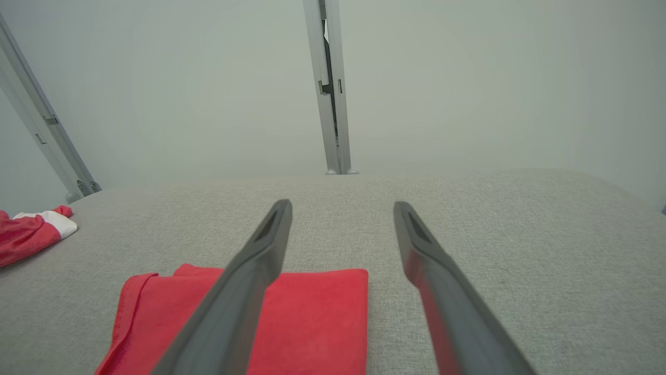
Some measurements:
How far away does the point at (188, 235) sit from the point where this was shot in millimetres? No need to be exact. 352 millimetres
I need the depth offset of the point at (130, 42) relative to the point at (568, 109), please. [millimetres] No need to be exact. 101 millimetres
the point at (328, 273) or the point at (478, 131) nearer to camera The point at (328, 273)
Estimate the distance from the camera to the point at (179, 78). [millimetres] No need to be exact. 739 millimetres
In this picture, how far from the camera is the point at (260, 66) in millimetres? No need to be exact. 687 millimetres
